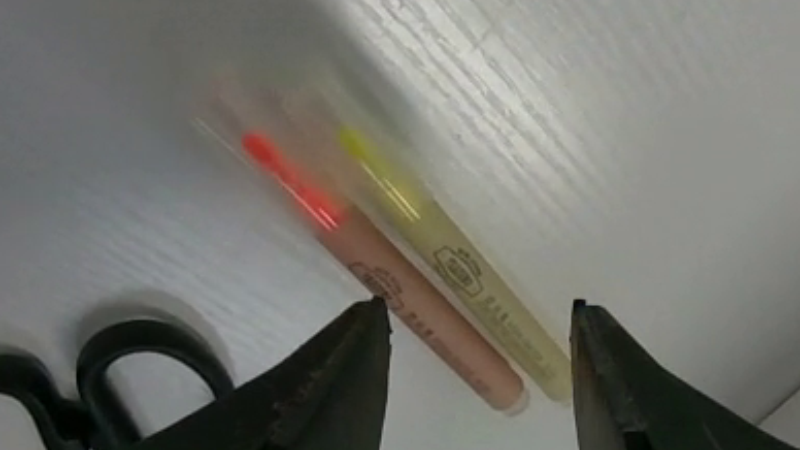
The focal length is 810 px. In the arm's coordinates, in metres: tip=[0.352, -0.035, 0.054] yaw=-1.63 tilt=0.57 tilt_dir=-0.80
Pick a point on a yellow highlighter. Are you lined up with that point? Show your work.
Yellow highlighter: pixel (415, 215)
Going straight down, the gripper lands at: (409, 225)
Offset right in the image: about 0.001 m
Offset up in the image: about 0.002 m
Image right, in the arm's axes = (cos(yaw), sin(yaw)) = (cos(-1.63), sin(-1.63)) = (-0.059, -0.998)
Image up, in the arm's axes = (-sin(yaw), cos(yaw)) = (0.998, -0.059)
Move = offset right * image right + offset up * image up = 0.001 * (-0.059, -0.998) + 0.002 * (0.998, -0.059) = (0.002, -0.001) m
Target = tip + move = (0.352, -0.035) + (0.002, -0.001) = (0.354, -0.036) m
Distance to move = sqrt(0.002^2 + (-0.001)^2) = 0.002 m
Lined up (within 0.02 m)? 0.002 < 0.02, so yes
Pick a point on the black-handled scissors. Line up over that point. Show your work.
Black-handled scissors: pixel (95, 424)
Going straight down, the gripper lands at: (409, 225)
Offset right in the image: about -0.074 m
Offset up in the image: about -0.037 m
Image right, in the arm's axes = (cos(yaw), sin(yaw)) = (cos(-1.63), sin(-1.63)) = (-0.059, -0.998)
Image up, in the arm's axes = (-sin(yaw), cos(yaw)) = (0.998, -0.059)
Move = offset right * image right + offset up * image up = -0.074 * (-0.059, -0.998) + (-0.037) * (0.998, -0.059) = (-0.033, 0.076) m
Target = tip + move = (0.352, -0.035) + (-0.033, 0.076) = (0.319, 0.041) m
Distance to move = sqrt((-0.033)^2 + 0.076^2) = 0.083 m
Lined up already (within 0.02 m)? 0.083 >= 0.02, so no
